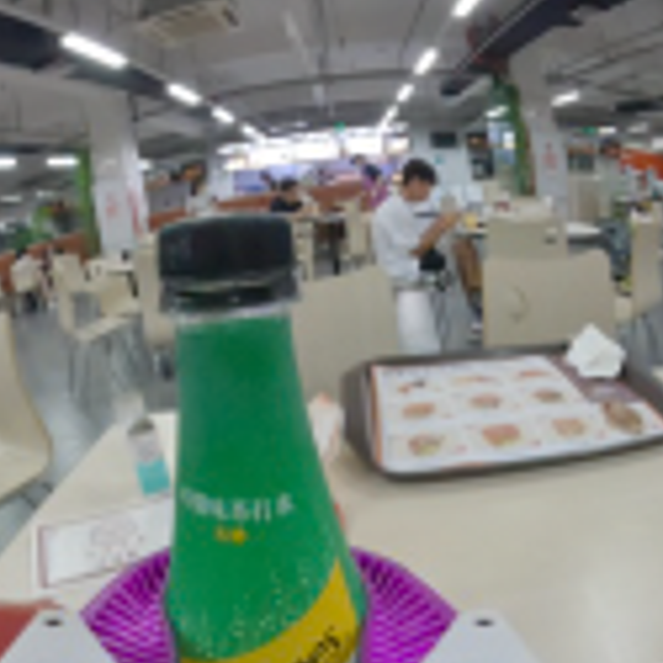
Please compute the straight-line distance between the person @ x=416, y=251 and the green plastic bottle @ x=251, y=474. Round it. 250 centimeters.
How long would a straight line from the white table @ x=554, y=554 to the tray @ x=511, y=416 be? Round it. 22 centimeters.
what depth is the person @ x=416, y=251 at
Round it. 249 centimeters.
What's the camera's distance to the point at x=538, y=570? Round it. 29 centimeters.
